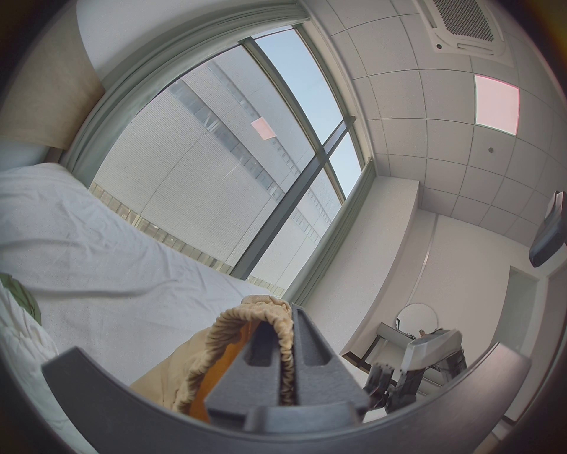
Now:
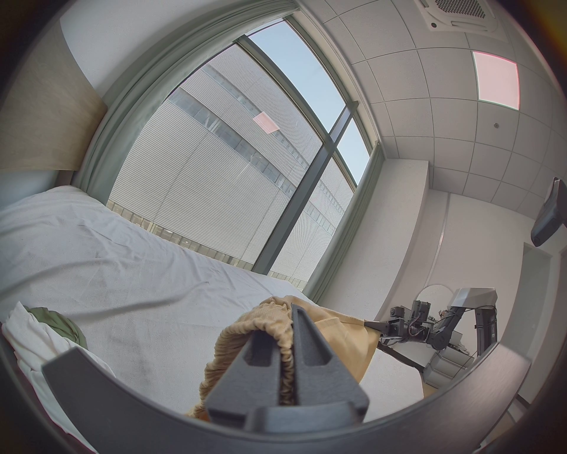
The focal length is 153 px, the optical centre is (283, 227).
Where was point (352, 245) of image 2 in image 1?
[336, 258]
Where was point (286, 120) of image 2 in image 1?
[281, 126]
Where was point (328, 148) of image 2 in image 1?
[321, 159]
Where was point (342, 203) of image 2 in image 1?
[330, 214]
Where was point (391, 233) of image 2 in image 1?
[376, 249]
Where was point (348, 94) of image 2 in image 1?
[347, 109]
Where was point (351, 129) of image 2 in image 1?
[345, 143]
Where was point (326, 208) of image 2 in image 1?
[314, 219]
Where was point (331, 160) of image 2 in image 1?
[322, 170]
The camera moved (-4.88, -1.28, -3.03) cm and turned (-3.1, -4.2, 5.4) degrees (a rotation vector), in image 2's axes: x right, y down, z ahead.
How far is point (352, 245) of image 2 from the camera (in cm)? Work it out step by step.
Match in image 1: (336, 258)
Lens distortion: small
With the camera's turn undone = (336, 258) rotated by (3.1, 4.2, -5.4) degrees = (351, 245)
Disparity in x = 351 - 352 = -1 px, too small to triangulate
Depth ≈ 211.3 cm
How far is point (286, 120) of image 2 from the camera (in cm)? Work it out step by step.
Match in image 1: (281, 126)
Lens distortion: too large to triangulate
Depth ≈ 131.4 cm
